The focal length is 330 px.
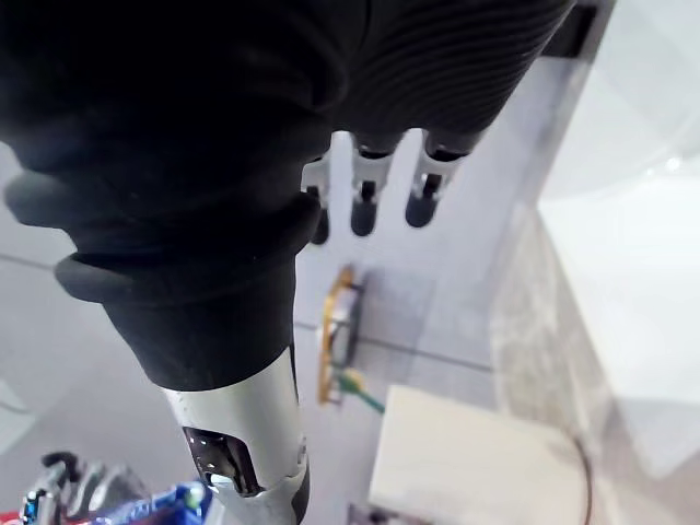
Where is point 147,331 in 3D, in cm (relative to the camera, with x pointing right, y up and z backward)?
(-3.4, -1.0, -5.7)

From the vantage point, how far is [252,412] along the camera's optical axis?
2.69 inches

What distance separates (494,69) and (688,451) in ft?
0.497

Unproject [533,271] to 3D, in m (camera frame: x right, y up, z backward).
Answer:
(0.192, 0.004, -0.332)

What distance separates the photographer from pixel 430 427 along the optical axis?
8.90 inches

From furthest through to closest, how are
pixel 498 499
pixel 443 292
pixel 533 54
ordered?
pixel 443 292 → pixel 498 499 → pixel 533 54

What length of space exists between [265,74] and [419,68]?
0.109ft

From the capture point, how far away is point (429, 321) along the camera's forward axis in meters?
0.646

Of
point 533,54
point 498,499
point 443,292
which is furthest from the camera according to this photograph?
point 443,292

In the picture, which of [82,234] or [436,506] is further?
[436,506]

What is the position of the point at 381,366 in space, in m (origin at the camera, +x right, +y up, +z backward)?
(0.090, -0.213, -0.766)

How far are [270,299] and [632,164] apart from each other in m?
0.395

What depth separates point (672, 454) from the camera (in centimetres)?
12.3

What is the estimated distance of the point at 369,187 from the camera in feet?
0.461

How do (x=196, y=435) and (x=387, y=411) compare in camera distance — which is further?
(x=387, y=411)

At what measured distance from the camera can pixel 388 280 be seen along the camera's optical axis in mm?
621

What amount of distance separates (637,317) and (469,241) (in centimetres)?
34.0

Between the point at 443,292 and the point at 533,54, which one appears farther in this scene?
the point at 443,292

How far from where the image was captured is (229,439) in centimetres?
7.0

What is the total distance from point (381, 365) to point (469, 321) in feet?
0.792

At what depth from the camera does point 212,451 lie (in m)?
0.072

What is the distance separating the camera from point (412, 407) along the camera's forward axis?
23.8cm

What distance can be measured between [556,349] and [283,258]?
259mm
